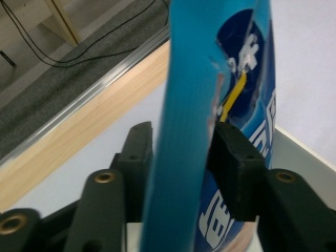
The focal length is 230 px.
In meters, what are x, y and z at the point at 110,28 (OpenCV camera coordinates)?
(-0.373, -0.640, 1.468)

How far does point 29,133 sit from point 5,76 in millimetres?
498

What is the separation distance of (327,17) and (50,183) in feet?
1.70

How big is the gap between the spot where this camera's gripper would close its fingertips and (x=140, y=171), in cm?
4.3

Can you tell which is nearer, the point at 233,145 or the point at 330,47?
the point at 233,145

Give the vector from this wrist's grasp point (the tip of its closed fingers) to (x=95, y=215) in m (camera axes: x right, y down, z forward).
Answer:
(-0.024, 0.015, -0.058)

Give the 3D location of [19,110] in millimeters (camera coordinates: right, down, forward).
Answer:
(-825, -85, 1231)

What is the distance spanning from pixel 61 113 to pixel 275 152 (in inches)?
45.88

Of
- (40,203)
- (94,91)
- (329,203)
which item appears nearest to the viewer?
(329,203)

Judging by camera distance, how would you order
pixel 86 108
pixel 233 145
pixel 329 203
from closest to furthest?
pixel 233 145 < pixel 329 203 < pixel 86 108

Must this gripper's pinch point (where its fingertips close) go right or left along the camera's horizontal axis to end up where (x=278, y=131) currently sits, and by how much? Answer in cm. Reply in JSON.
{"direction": "right", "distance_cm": 10.2}

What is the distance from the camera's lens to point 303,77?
346 millimetres

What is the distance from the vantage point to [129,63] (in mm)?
1281

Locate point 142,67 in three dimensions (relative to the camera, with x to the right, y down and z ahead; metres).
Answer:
(-0.047, -0.106, 0.413)

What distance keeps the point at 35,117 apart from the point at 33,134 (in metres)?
0.11

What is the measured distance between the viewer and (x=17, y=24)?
111.0cm

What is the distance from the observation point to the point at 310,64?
35.5cm

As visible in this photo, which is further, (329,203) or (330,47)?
(330,47)

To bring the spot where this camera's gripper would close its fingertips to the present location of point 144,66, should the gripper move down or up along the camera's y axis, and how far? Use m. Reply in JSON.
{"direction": "up", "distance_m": 0.115}

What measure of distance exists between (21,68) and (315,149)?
1593mm

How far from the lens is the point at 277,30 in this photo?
394 millimetres

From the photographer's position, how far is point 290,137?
0.722 ft

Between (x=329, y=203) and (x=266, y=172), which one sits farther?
(x=329, y=203)

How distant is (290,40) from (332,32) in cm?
6.7

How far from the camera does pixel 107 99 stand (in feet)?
1.27

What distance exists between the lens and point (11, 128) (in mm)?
1182

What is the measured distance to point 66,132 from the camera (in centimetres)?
36.7
